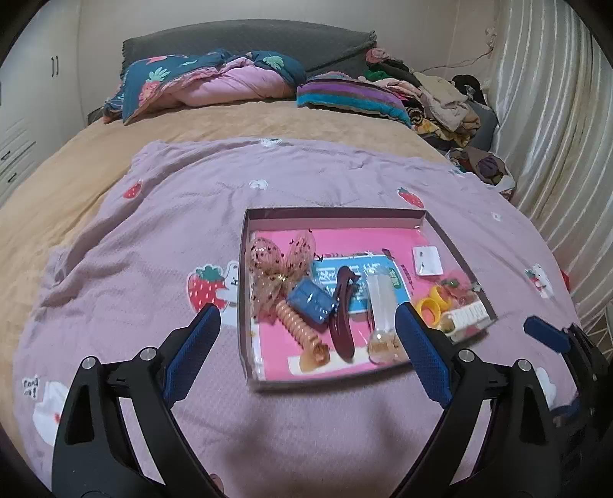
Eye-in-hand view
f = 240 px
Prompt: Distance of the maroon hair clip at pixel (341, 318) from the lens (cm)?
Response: The depth is 22.1 cm.

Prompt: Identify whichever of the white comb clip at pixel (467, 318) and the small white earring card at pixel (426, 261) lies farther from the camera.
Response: The small white earring card, by depth.

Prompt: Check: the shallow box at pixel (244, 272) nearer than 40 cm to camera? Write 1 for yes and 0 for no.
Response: 1

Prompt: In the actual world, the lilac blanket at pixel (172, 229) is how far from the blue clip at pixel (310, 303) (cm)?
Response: I get 22.3 cm.

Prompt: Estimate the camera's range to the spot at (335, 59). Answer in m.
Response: Somewhere near 1.467 m.

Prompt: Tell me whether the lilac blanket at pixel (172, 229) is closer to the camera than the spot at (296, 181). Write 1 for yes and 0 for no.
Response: 1

